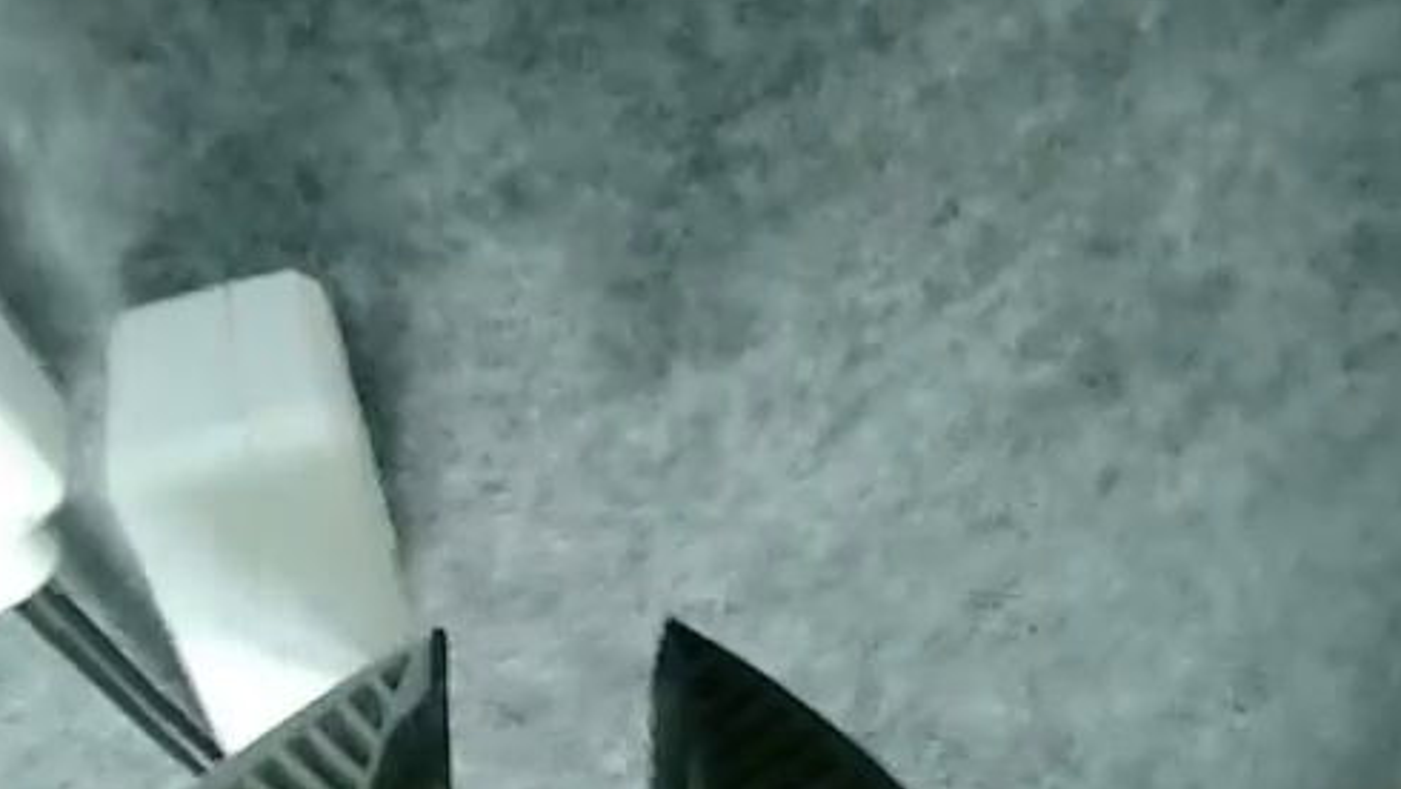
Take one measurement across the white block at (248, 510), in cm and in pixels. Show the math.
Actual span: about 2.2 cm
Endpoints: (126, 544), (380, 475)
Span in pixels = sqrt((380 - 126)^2 + (544 - 475)^2) = 263 px
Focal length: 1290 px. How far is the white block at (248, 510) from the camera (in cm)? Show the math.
Depth = focal length * actual span / span in pixels = 1290 * 2.2 / 263 = 10.8 cm
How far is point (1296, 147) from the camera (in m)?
0.152
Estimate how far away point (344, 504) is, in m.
0.113
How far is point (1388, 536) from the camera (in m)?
0.185
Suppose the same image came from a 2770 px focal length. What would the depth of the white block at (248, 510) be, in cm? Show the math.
Depth = focal length * actual span / span in pixels = 2770 * 2.2 / 263 = 23.2 cm
